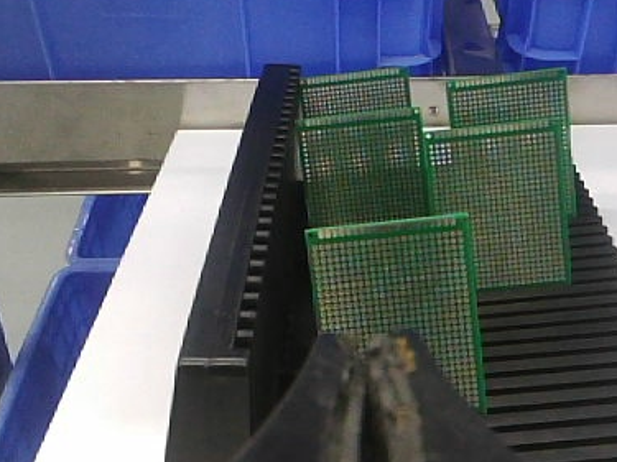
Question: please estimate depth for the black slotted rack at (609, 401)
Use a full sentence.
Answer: Seen from the camera, the black slotted rack at (609, 401) lies at a depth of 0.295 meters.

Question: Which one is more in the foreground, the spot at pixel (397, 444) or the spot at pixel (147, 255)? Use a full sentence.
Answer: Comparing the spot at pixel (397, 444) and the spot at pixel (147, 255), the smaller distance from the camera belongs to the spot at pixel (397, 444).

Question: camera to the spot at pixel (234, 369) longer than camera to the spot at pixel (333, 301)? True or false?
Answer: false

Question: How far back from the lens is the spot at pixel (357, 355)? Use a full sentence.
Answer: The z-distance from the camera to the spot at pixel (357, 355) is 0.123 meters.

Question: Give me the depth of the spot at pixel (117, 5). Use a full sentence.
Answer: The camera depth at the spot at pixel (117, 5) is 0.553 meters.

